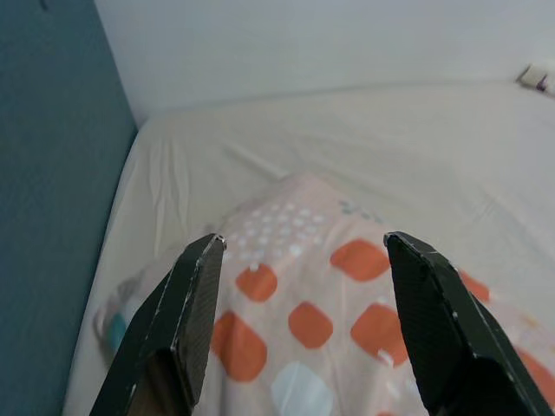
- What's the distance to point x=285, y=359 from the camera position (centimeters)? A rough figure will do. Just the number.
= 33
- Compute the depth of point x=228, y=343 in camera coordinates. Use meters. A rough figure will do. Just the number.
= 0.36
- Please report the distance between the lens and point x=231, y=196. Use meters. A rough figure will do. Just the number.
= 0.72
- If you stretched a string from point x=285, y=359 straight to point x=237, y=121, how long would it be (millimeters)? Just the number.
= 667
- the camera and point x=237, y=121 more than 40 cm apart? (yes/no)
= Yes
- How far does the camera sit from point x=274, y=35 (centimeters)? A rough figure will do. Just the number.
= 86
